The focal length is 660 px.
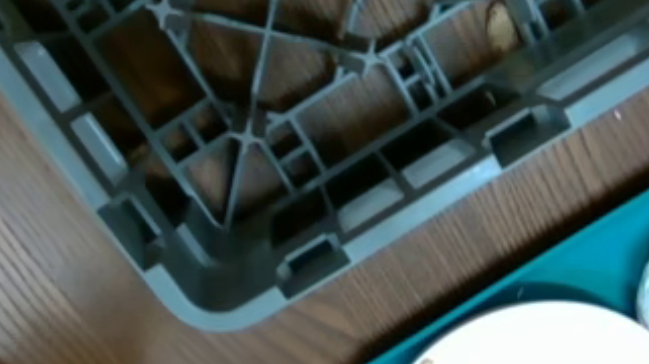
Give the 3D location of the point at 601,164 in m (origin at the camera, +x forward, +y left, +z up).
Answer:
(0.359, -0.149, 0.009)

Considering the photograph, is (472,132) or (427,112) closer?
(472,132)

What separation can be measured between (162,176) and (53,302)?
9.8 cm

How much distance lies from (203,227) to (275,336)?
0.282ft

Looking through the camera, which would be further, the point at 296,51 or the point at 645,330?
the point at 645,330

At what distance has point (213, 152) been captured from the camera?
329 mm

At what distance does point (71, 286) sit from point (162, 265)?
13.0cm

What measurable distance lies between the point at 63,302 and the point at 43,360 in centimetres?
3.9

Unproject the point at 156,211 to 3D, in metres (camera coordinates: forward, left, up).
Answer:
(0.278, 0.071, -0.013)

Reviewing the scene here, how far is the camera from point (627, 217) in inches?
14.29

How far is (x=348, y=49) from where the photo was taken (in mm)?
319

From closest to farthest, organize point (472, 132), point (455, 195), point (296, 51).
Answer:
point (455, 195) < point (472, 132) < point (296, 51)

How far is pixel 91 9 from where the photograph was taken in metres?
0.308

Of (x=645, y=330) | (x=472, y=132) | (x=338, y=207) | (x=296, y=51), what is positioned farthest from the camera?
(x=645, y=330)

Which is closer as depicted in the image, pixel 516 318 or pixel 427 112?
pixel 427 112

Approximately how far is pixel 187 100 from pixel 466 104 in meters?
0.135

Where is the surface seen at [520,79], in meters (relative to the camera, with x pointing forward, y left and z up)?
(0.299, -0.087, 0.045)

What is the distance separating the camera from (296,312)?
36.5 cm

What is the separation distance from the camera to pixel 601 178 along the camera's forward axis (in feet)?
1.185

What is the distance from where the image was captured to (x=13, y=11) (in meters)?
0.254

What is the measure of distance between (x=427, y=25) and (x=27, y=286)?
24.8 cm

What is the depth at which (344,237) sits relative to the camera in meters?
0.255

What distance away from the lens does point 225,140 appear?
32.3 centimetres
